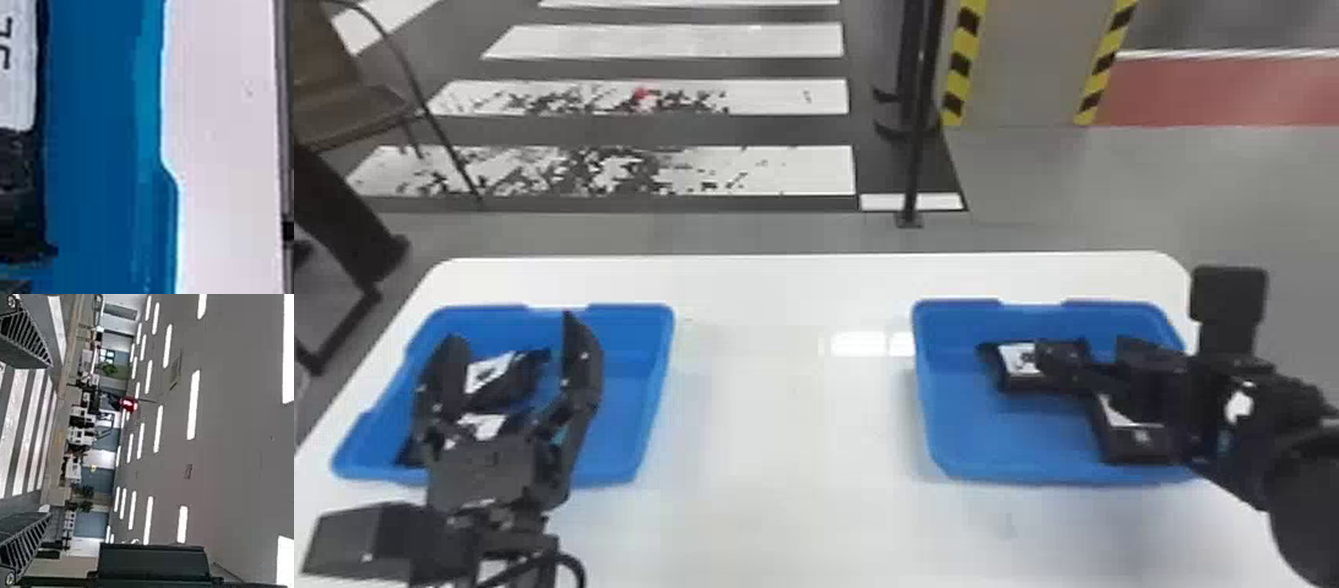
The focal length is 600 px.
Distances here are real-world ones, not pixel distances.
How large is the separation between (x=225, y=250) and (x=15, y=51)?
19.2 cm

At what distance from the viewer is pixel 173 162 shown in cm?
35.1

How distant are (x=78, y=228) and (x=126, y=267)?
2.7cm

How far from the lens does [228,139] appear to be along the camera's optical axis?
38.6 cm

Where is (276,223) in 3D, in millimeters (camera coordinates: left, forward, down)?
(-90, 414, 53)

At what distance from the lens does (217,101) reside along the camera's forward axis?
0.38 m

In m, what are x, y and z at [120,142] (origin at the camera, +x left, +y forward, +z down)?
(0.009, 0.246, -0.002)

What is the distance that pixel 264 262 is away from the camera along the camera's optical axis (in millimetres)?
402

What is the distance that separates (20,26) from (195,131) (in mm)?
145

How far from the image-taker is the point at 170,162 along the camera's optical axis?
1.146 feet

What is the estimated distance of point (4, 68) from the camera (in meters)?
0.24

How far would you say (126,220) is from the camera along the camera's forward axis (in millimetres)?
240

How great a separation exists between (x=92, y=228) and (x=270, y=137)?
0.668 feet

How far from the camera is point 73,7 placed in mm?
268

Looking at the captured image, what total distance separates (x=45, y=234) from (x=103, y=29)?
0.09 metres

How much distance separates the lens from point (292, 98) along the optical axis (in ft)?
5.88

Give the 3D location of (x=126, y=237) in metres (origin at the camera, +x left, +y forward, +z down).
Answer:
(0.007, 0.239, 0.034)
